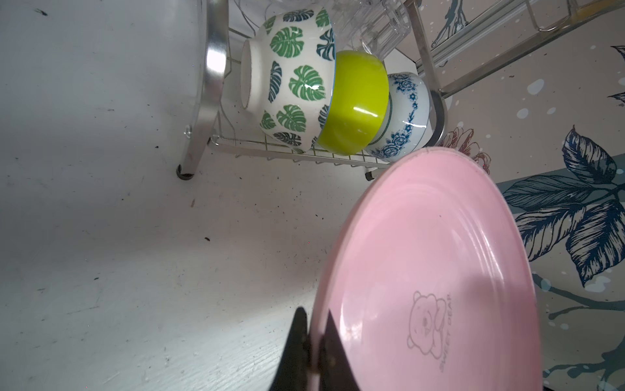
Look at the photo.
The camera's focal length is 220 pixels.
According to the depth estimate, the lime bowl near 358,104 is 0.220 meters from the camera.
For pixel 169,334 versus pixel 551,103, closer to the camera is pixel 169,334.
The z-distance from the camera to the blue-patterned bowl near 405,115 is 0.270 meters.
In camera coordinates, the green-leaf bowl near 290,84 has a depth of 0.170 meters.
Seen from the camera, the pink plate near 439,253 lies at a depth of 0.149 meters.
